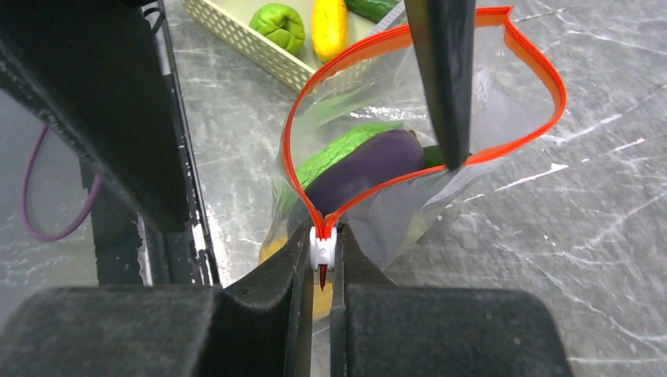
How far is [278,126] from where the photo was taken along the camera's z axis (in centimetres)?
43.6

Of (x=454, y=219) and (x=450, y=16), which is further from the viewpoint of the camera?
(x=454, y=219)

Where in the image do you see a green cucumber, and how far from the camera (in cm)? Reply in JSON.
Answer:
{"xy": [338, 151], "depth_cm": 18.6}

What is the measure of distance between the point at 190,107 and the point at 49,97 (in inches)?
15.79

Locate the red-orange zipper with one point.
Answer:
(543,71)

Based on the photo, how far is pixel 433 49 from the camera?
0.233 feet

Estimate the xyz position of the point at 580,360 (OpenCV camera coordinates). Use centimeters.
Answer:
(24.4, 17.5, 34.1)

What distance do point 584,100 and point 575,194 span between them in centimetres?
13.8

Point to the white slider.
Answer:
(322,247)

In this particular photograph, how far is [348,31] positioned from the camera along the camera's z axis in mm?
480

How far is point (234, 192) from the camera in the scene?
40.5 centimetres

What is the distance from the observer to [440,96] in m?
0.078

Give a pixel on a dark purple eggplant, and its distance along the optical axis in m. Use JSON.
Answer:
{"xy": [370, 161], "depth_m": 0.190}

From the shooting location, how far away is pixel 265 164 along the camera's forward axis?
41.7cm

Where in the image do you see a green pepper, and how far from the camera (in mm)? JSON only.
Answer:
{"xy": [277, 23], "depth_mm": 410}

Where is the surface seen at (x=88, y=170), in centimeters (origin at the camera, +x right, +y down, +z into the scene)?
(-30.4, -2.0, 40.9)

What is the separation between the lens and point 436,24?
6.7 cm

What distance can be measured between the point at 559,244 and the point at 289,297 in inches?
16.03

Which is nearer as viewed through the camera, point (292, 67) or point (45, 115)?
point (45, 115)

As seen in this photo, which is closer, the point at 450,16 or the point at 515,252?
the point at 450,16

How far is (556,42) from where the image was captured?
47.9cm

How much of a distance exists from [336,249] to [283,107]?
36.1 centimetres
